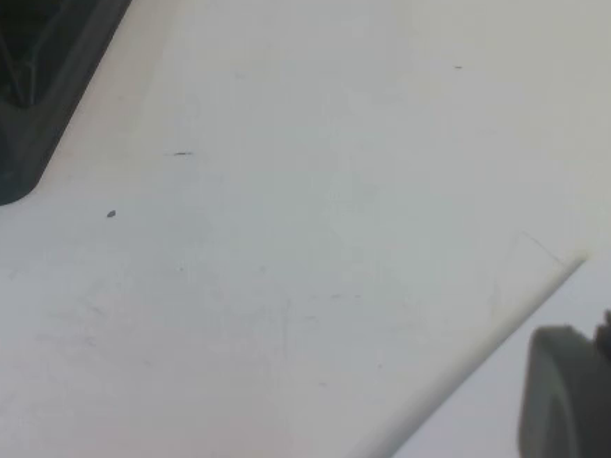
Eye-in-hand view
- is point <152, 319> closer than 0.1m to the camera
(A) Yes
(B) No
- B
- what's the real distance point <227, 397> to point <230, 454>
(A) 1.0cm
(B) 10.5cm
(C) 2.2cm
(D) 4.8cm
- C
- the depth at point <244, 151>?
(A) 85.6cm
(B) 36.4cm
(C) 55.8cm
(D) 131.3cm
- B
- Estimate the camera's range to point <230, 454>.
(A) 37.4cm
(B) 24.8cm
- B
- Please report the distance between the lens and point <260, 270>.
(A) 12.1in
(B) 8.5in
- A
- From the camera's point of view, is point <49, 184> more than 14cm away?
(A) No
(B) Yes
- B
